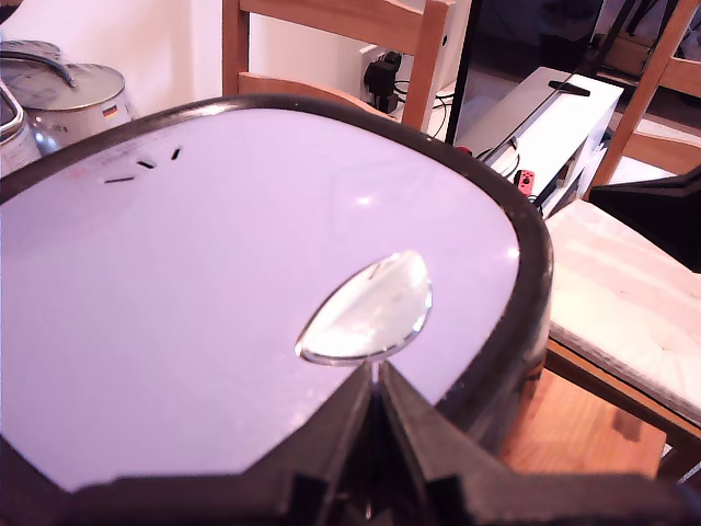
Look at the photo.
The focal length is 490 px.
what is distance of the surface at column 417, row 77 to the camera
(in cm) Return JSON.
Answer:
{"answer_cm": 61}
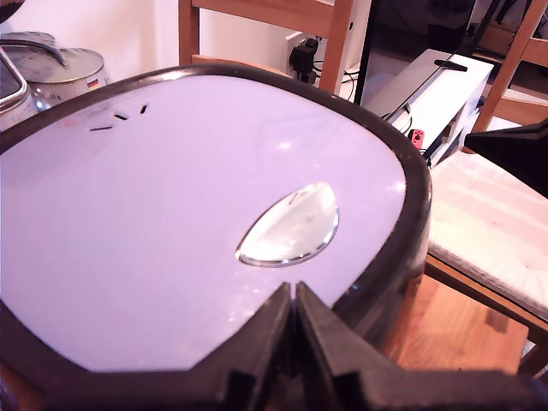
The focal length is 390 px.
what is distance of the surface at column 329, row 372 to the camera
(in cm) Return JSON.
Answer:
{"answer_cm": 8}
